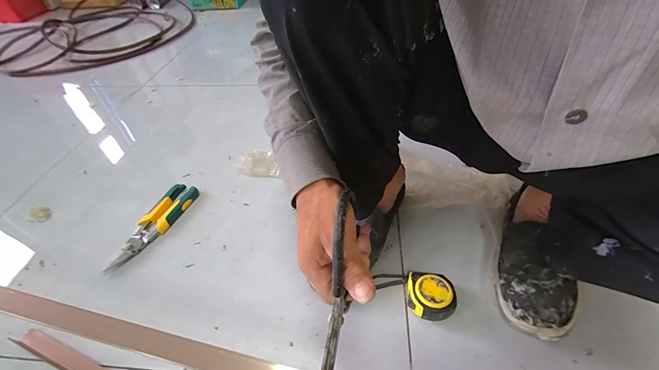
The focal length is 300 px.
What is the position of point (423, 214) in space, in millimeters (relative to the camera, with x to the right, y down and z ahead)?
(173, 54, 555)

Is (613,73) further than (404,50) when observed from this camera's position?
No

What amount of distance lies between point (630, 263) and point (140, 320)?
602mm

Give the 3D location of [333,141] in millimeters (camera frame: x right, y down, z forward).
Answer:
(4, -43, 301)

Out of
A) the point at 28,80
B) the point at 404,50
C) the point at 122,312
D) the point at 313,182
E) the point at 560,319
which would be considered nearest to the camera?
the point at 404,50

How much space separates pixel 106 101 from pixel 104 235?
56.8 centimetres

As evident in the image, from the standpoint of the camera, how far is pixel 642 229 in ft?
0.829

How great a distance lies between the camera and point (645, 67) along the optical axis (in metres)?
0.150

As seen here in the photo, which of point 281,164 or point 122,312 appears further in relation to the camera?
point 122,312

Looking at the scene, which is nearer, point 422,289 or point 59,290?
point 422,289

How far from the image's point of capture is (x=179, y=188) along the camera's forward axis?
62.9 cm

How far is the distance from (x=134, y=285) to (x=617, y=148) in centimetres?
60.9

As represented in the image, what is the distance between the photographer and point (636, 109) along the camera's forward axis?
0.165 m

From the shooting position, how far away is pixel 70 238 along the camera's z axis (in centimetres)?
57.5

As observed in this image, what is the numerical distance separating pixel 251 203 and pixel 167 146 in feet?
1.103

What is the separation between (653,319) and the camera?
1.351 feet

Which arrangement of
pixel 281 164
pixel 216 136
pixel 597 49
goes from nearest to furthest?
1. pixel 597 49
2. pixel 281 164
3. pixel 216 136

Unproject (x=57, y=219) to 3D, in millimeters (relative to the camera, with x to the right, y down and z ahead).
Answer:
(-555, 71, 614)

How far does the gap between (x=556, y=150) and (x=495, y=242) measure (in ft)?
1.105

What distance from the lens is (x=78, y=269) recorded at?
522mm

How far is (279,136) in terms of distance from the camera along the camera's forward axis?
1.069 ft

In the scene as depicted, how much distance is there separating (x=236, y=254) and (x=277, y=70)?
326 millimetres

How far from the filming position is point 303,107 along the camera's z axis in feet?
1.092
